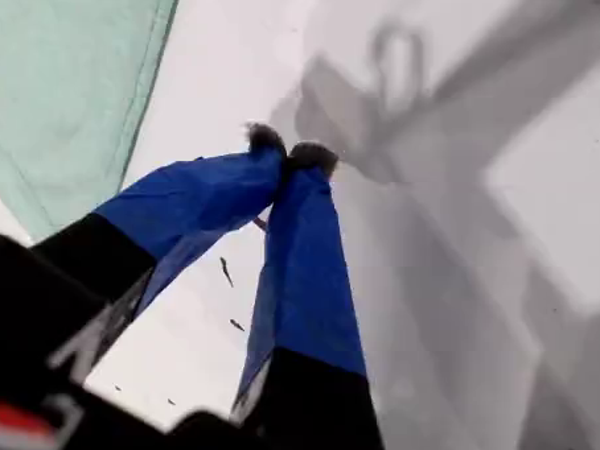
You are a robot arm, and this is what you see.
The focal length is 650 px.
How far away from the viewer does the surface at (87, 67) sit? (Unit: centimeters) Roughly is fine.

Looks like 25cm.

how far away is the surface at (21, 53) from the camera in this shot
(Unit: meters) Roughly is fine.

About 0.28m.

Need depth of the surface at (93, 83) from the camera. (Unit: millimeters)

Somewhere near 251mm.

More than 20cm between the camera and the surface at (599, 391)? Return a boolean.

false

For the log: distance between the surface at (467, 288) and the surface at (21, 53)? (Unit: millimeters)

Estimated: 216mm.

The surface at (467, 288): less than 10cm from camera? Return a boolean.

false

